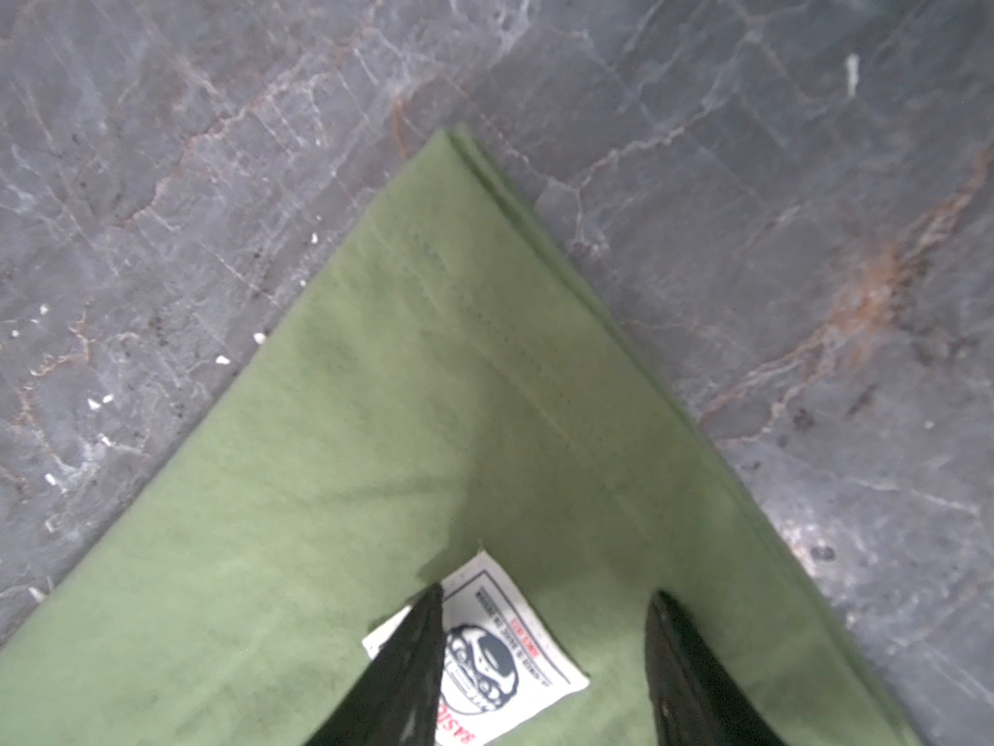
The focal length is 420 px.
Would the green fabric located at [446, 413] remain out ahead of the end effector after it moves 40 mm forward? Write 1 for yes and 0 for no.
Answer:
0
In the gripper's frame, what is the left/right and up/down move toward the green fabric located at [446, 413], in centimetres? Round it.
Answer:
2 cm left / 4 cm up
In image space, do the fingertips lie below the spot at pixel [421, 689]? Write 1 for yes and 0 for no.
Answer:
0
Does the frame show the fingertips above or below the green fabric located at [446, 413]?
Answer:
below
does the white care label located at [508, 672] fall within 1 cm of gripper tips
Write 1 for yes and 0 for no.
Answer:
0
